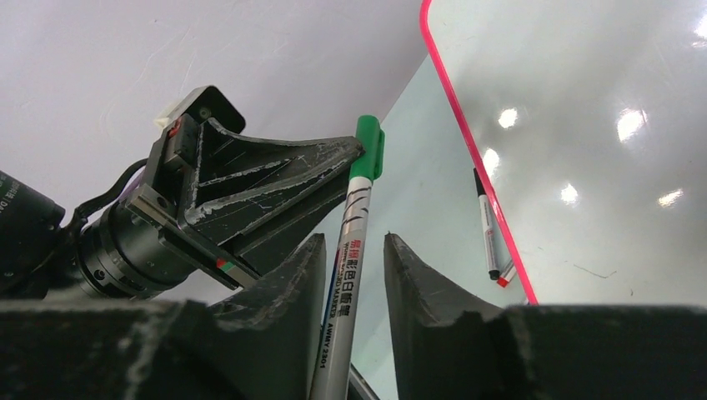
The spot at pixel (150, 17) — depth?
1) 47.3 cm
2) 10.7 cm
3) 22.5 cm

1

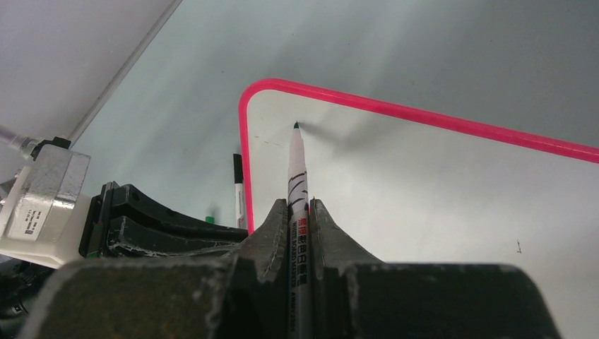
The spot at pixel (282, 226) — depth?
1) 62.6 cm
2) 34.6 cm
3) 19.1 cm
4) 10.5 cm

4

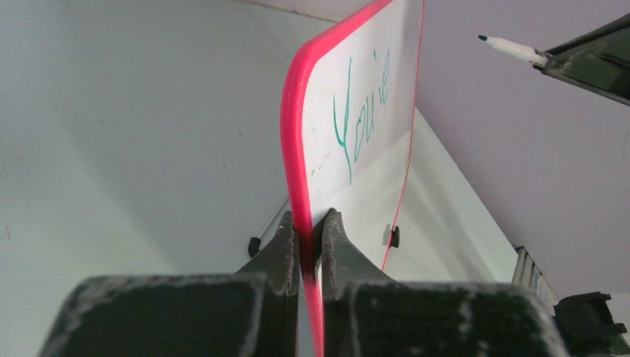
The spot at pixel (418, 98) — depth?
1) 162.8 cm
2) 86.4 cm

2

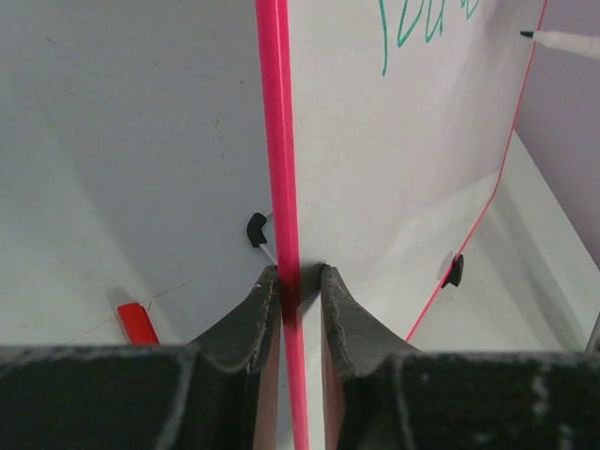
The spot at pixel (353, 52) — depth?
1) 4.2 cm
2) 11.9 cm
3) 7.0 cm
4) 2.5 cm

2

